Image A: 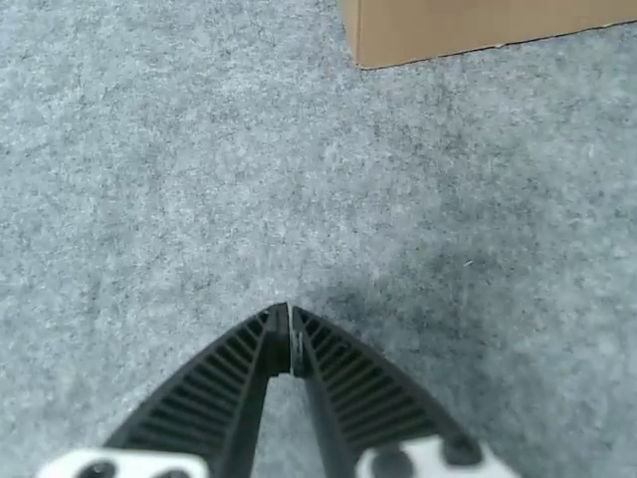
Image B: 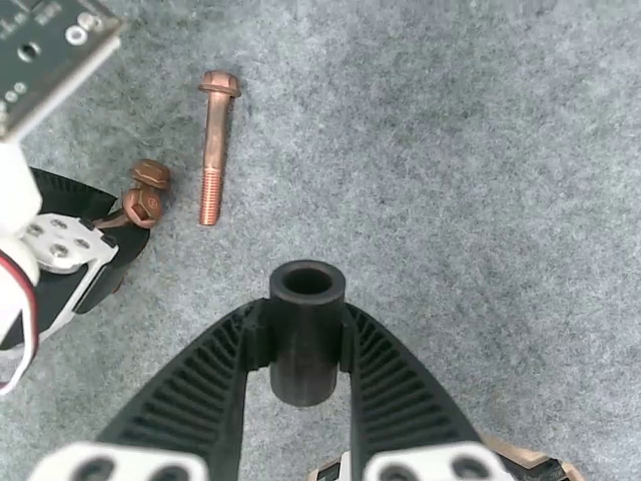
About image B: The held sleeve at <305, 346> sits 12 centimeters from the camera.
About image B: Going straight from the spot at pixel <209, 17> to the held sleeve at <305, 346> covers 19 centimeters.
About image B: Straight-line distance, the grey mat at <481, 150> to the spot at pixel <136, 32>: 19 centimeters.
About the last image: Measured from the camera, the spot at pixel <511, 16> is 21 centimeters away.
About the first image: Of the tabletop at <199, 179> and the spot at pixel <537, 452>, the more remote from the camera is the tabletop at <199, 179>.
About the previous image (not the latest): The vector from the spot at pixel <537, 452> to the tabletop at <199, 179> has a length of 16 centimeters.
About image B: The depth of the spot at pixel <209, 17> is 23 centimeters.
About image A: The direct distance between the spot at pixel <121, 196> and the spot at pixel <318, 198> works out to 8 centimeters.
